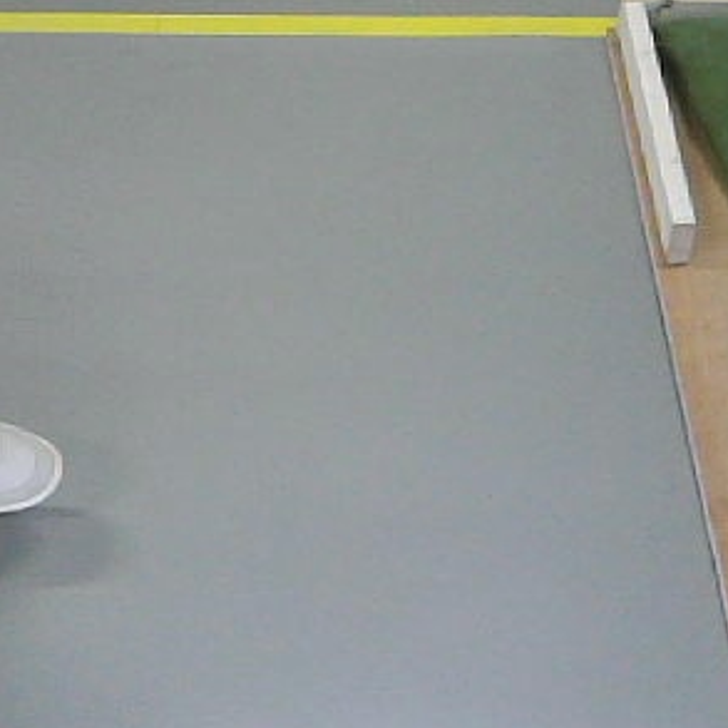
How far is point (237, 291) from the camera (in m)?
1.716
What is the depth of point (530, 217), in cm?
181.4
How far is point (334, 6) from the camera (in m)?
2.119
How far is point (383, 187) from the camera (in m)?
1.845
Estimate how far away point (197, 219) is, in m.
1.801
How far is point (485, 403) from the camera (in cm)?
159.9
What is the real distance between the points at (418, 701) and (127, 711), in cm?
31.8
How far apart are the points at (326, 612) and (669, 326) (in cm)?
60.6
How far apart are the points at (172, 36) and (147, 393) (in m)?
0.753
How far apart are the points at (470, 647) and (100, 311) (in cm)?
70.4
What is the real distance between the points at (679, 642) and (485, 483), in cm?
29.6
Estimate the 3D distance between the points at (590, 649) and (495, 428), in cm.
31.7
